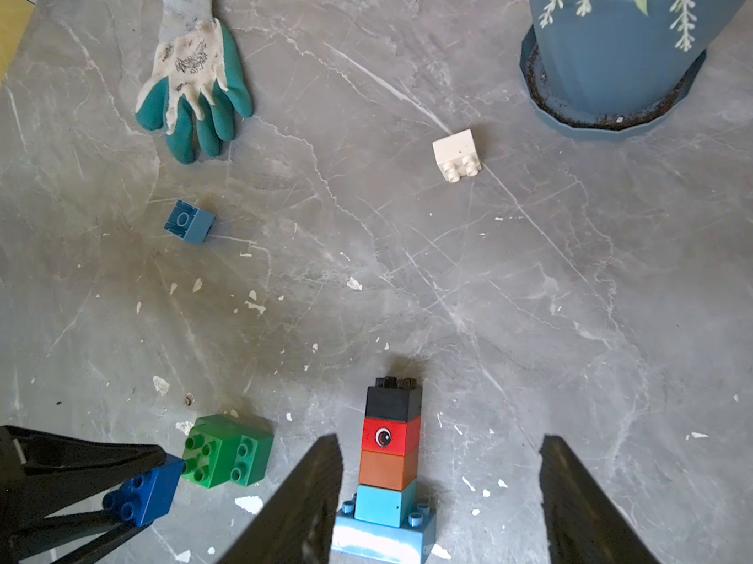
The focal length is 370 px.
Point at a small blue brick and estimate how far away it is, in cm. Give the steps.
Position in the image: (143, 498)
Edge pixels: (138, 476), (163, 515)
Apparent span = √((163 - 138)² + (515 - 476)²) = 46 px
True span ≈ 2.5 cm
Distance = focal length × true span / apparent span = 370 × 2.5 / 46 = 20.1 cm
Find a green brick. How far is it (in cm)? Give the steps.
Position in the image: (227, 448)
Edge pixels: (185, 443), (266, 464)
Apparent span = √((266 - 185)² + (464 - 443)²) = 84 px
True span ≈ 6.1 cm
Distance = focal length × true span / apparent span = 370 × 6.1 / 84 = 26.9 cm
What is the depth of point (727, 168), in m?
0.271
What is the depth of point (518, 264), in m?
0.293
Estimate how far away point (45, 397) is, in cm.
38.0
